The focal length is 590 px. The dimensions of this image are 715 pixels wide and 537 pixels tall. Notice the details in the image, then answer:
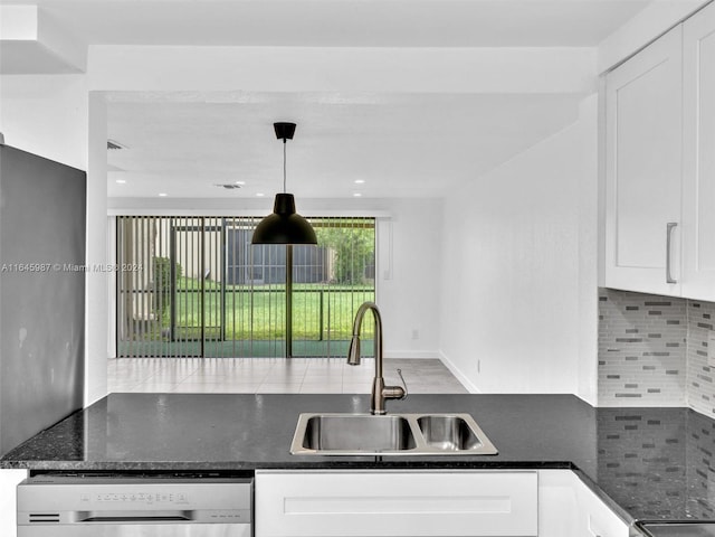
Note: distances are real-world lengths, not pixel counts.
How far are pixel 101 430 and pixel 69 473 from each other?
30 cm

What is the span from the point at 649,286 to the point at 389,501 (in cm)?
109

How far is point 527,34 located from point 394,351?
6432 mm

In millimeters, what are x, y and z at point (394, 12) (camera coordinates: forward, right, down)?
(2049, 129, -883)

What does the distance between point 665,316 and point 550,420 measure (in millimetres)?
670

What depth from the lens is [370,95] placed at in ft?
7.97

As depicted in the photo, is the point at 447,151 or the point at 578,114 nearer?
the point at 578,114

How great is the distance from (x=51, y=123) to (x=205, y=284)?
20.1 ft

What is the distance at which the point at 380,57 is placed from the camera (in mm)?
2373

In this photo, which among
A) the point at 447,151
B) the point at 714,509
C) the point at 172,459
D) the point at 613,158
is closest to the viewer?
the point at 714,509

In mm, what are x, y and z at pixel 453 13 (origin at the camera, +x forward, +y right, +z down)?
(2059, 332, -884)

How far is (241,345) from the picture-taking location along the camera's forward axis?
8367 mm

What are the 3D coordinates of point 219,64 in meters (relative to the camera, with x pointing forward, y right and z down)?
(2.37, -0.55, -0.81)

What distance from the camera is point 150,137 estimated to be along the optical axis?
13.2 ft

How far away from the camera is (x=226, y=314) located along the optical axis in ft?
27.5

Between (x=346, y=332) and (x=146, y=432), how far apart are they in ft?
21.2

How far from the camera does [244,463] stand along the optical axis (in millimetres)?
1723

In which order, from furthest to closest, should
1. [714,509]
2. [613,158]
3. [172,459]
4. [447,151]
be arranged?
1. [447,151]
2. [613,158]
3. [172,459]
4. [714,509]

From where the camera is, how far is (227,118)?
3432 millimetres

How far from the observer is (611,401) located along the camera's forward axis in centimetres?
239

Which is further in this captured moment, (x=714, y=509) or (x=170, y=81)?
(x=170, y=81)

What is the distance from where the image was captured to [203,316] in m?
8.38

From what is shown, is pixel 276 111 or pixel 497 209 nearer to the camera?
pixel 276 111
